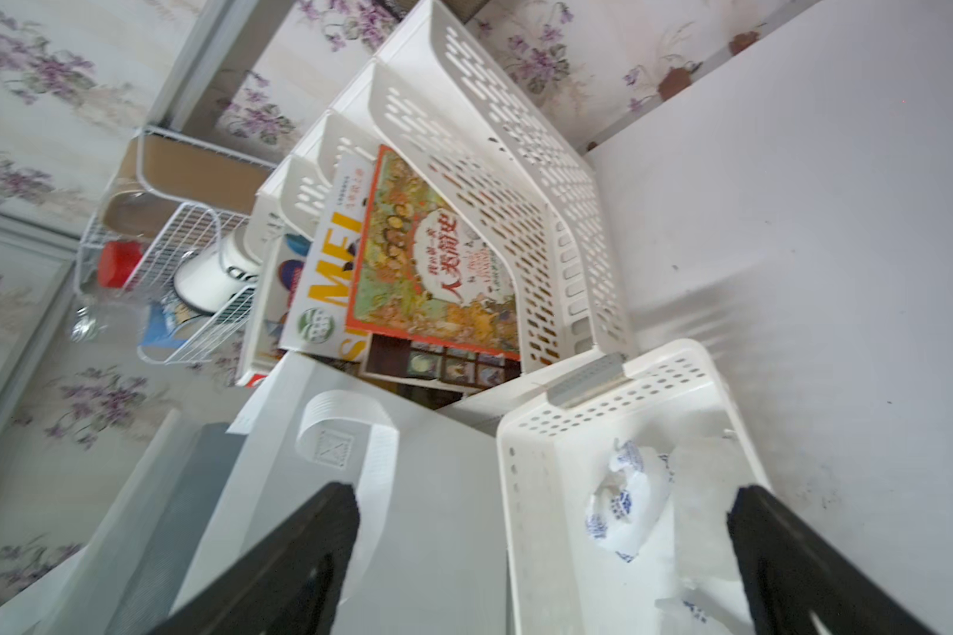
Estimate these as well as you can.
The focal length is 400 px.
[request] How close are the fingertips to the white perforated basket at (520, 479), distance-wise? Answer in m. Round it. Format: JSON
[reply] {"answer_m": 0.30}
